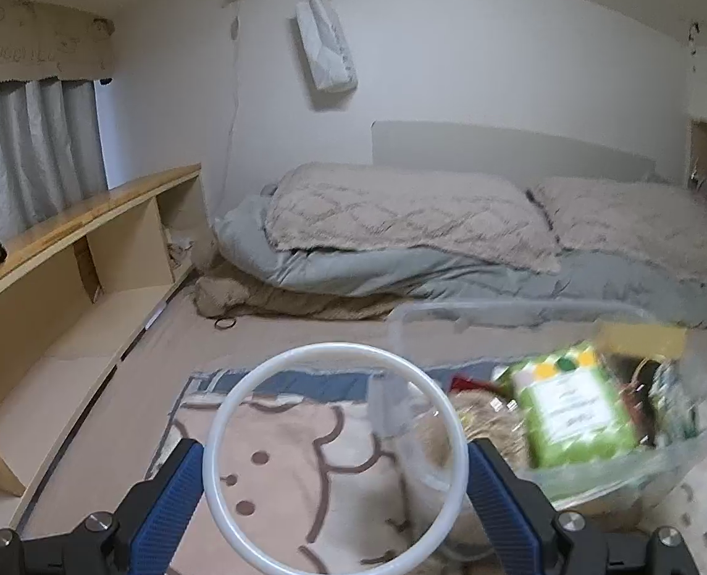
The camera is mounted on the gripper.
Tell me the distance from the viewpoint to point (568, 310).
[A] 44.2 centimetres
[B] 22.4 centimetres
[A] 44.2 centimetres
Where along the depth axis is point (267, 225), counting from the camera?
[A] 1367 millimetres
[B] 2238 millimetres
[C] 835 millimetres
[C] 835 millimetres
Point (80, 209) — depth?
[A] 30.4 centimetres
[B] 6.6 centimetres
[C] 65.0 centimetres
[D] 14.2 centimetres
[C] 65.0 centimetres
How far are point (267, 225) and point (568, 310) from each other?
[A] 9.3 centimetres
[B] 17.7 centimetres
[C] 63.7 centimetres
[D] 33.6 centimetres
[C] 63.7 centimetres
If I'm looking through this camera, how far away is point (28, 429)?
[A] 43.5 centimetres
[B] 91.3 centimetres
[A] 43.5 centimetres
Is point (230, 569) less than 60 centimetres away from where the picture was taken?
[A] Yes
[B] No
[A] Yes
